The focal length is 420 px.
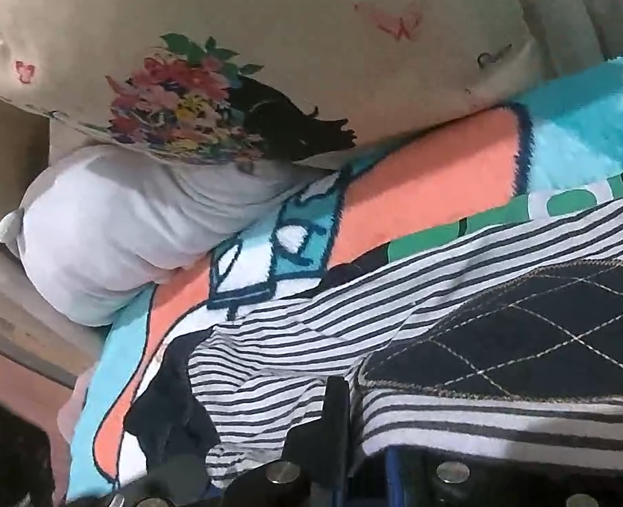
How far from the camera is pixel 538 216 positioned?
0.164 m

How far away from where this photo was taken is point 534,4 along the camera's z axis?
7.58 inches

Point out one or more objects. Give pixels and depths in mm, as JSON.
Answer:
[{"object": "pale grey pillow", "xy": [117, 231], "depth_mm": 363}, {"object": "floral cushion", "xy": [254, 32], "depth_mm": 179}]

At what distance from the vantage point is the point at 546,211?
0.163 meters

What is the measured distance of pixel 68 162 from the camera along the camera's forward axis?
384 millimetres

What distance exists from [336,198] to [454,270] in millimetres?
141

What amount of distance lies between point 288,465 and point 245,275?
268mm

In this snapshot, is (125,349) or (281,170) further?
(125,349)

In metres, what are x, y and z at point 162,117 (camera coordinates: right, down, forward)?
(-0.092, -0.083, 0.238)

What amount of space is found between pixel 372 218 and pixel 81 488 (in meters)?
0.462

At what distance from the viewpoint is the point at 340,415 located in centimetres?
10.4

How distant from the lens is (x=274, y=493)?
0.074 metres

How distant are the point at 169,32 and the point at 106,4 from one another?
1.45 inches

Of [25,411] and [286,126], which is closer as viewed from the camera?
[286,126]

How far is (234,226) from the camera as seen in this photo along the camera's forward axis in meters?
0.374

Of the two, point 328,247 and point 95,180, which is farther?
point 95,180

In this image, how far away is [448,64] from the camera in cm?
21.2

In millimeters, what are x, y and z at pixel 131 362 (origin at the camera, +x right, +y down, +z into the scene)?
(-209, 121, 441)
